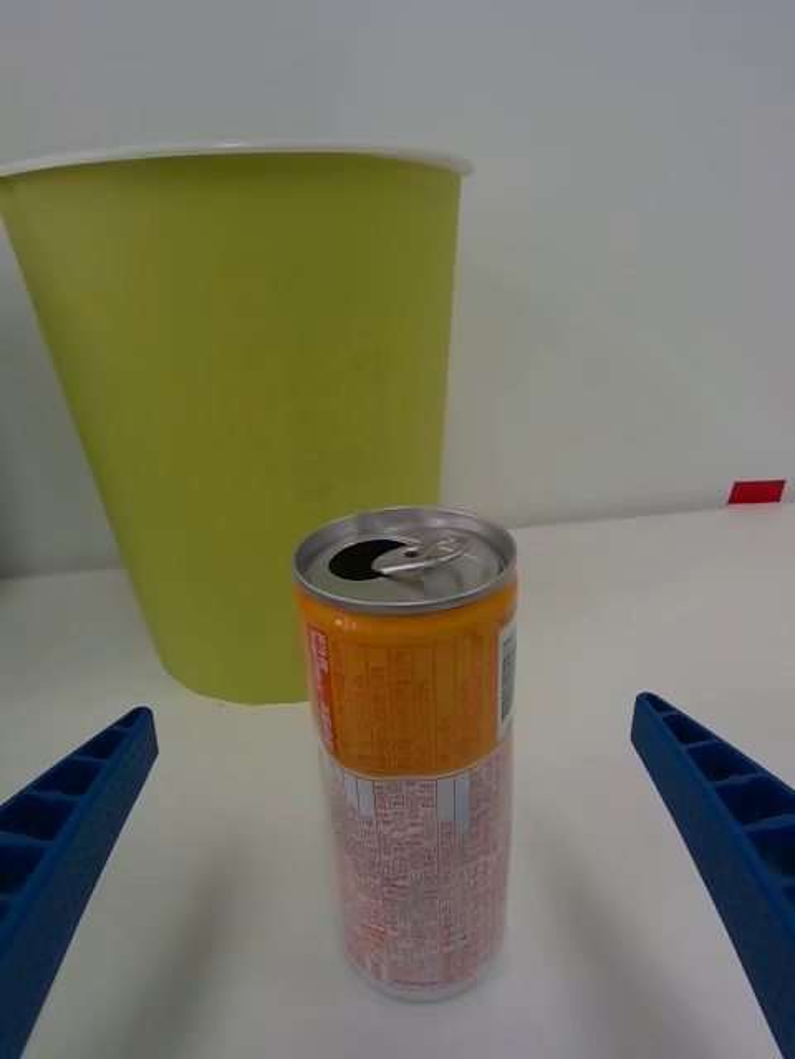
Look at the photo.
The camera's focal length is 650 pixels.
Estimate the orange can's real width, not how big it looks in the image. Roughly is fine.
46 millimetres
